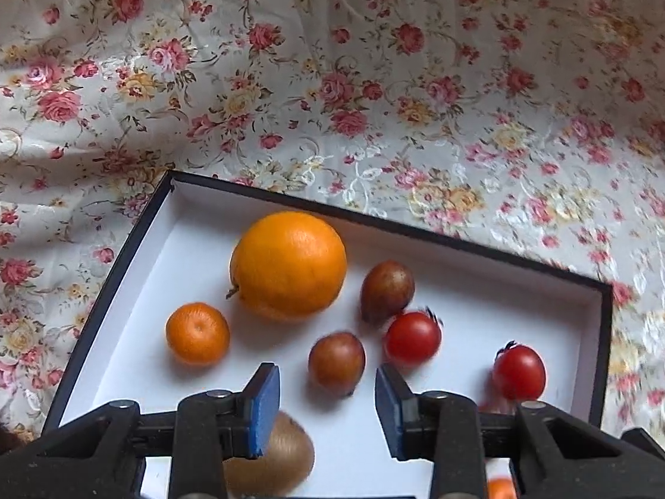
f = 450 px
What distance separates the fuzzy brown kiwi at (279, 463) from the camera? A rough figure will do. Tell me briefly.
Approximately 9 inches.
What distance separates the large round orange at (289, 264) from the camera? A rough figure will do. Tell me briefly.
Approximately 10 inches.
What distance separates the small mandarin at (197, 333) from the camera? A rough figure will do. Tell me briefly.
Approximately 10 inches.
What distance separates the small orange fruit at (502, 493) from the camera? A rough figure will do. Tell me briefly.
Approximately 8 inches.
